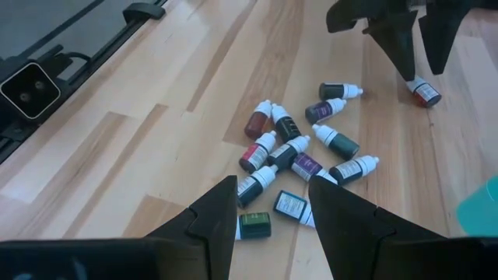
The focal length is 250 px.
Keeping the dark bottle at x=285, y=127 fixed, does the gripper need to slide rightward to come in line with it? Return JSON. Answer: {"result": true}
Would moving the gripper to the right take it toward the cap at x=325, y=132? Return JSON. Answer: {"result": true}
